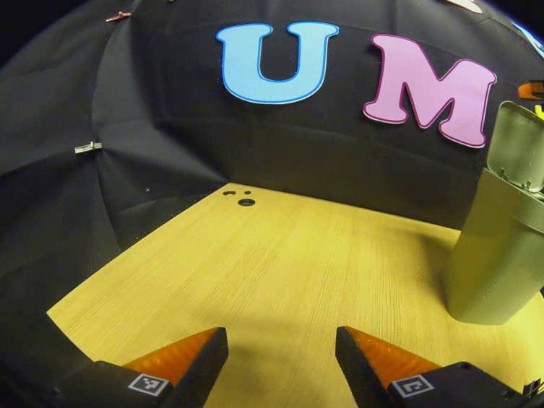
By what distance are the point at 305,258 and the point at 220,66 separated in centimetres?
65.7

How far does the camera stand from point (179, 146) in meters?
0.788

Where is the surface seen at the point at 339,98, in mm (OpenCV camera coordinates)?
(170, -321, 542)

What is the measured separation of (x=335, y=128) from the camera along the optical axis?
0.593 m

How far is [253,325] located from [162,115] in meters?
0.811

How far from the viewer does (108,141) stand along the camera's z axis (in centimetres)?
66.4

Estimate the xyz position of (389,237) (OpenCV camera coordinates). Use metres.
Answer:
(0.322, 0.099, 0.578)

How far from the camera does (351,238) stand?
57.1 centimetres

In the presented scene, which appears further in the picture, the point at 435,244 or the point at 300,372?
the point at 435,244

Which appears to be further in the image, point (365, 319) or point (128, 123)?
point (128, 123)

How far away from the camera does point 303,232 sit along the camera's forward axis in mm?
591

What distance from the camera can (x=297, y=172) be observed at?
0.716m

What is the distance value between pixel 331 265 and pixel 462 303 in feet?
0.973

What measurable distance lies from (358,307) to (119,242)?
87.2cm

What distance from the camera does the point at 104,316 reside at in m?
0.287

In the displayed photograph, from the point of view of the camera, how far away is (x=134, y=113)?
68.5cm

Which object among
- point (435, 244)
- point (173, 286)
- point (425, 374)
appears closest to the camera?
point (425, 374)

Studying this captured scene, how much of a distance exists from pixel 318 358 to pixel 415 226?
577mm

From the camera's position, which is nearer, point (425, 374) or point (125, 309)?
point (425, 374)

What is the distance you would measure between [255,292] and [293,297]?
0.227ft

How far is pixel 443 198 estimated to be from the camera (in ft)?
1.817

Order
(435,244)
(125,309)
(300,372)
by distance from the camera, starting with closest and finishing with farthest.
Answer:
(300,372) < (125,309) < (435,244)

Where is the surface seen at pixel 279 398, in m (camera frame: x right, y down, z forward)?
(0.006, 0.276, 0.196)
